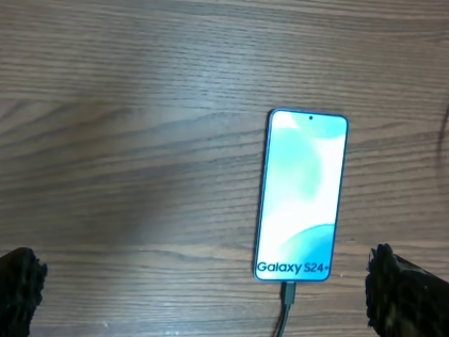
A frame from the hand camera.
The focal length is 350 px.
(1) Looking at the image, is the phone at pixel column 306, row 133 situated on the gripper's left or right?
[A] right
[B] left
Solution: A
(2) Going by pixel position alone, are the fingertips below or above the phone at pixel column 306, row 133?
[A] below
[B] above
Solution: A
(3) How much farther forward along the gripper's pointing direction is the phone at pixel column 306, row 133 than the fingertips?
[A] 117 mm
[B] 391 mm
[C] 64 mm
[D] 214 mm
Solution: D
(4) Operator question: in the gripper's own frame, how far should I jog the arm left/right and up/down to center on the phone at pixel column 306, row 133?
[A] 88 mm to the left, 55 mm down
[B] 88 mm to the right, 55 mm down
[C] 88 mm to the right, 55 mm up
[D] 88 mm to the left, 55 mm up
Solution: B
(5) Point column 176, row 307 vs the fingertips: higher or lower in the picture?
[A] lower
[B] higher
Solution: A
